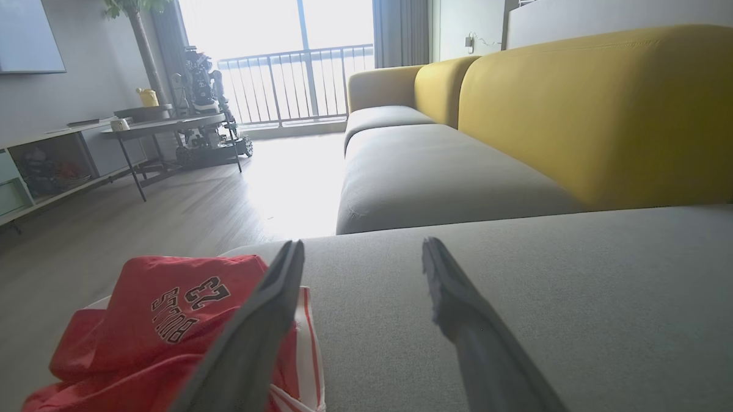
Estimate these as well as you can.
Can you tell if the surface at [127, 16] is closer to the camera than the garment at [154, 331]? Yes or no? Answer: no
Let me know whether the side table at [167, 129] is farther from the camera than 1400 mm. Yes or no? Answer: yes
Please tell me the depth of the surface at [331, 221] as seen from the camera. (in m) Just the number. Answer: 1.380
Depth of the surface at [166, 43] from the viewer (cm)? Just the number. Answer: 277.0
